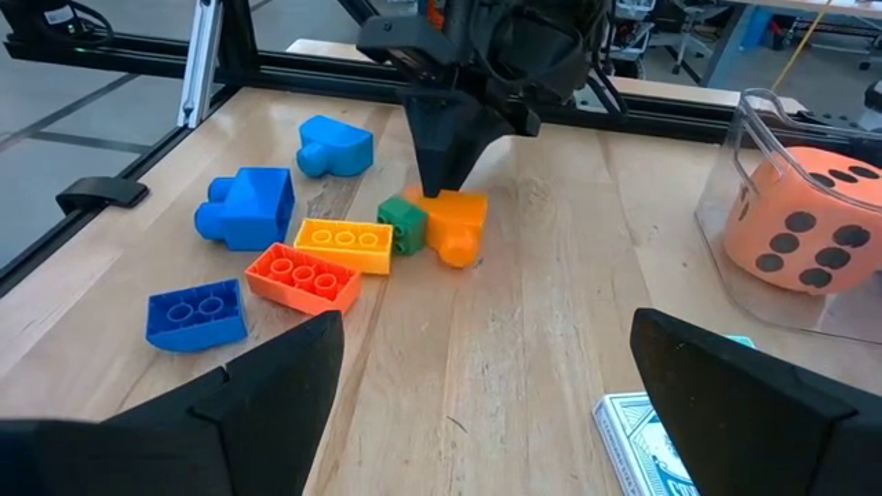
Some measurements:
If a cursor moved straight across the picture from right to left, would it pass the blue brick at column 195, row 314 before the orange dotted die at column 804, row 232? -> no
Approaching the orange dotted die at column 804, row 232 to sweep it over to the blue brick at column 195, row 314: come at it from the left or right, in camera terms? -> right
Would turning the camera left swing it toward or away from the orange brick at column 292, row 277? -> toward
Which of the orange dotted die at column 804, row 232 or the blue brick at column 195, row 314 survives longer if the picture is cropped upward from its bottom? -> the orange dotted die
